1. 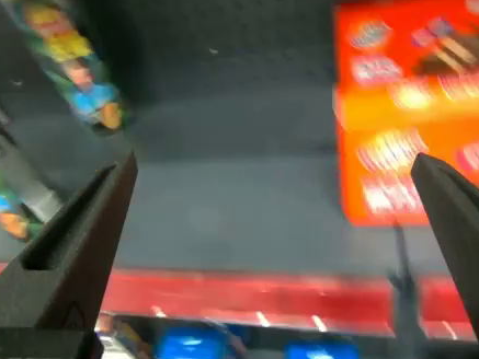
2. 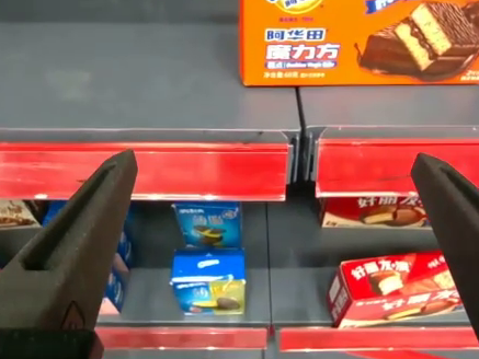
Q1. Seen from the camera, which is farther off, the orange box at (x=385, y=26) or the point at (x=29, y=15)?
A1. point at (x=29, y=15)

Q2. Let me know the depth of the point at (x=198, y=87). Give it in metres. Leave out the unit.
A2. 0.262

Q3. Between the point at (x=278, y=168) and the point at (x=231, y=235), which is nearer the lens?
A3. point at (x=278, y=168)

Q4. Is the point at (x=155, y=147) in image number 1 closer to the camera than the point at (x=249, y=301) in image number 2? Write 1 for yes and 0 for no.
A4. 1

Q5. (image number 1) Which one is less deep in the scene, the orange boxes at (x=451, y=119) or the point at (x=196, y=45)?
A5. orange boxes at (x=451, y=119)

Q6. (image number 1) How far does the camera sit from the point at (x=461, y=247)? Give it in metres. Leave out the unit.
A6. 0.092

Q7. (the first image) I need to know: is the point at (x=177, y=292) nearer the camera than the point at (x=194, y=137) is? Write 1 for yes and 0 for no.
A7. 1

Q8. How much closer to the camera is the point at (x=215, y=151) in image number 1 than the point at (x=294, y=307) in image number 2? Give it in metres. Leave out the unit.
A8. 0.171

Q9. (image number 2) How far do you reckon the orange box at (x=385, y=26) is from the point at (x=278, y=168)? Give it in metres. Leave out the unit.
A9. 0.112

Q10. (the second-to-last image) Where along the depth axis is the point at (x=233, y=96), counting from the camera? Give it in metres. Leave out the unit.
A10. 0.499

